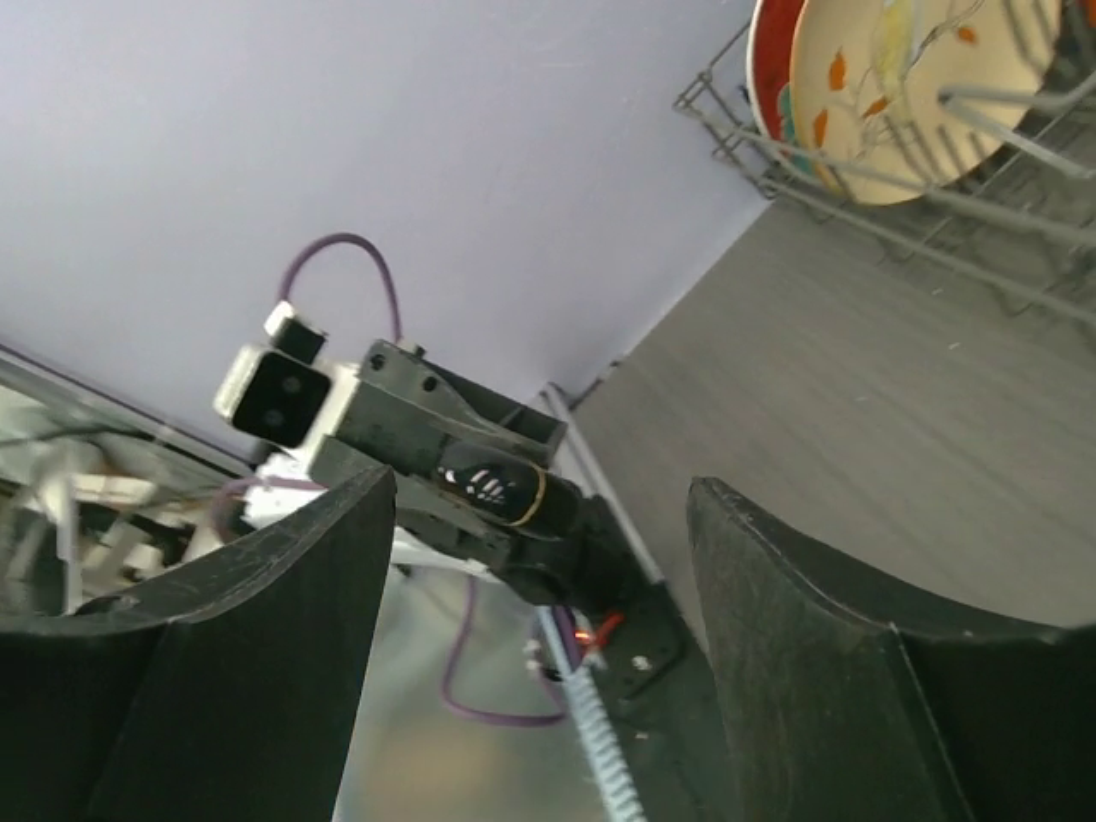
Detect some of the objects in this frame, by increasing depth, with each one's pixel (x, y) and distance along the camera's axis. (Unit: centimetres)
- red plate: [773, 28], 47.2 cm
- yellow plate: [867, 76], 48.4 cm
- metal wire dish rack: [1021, 225], 48.4 cm

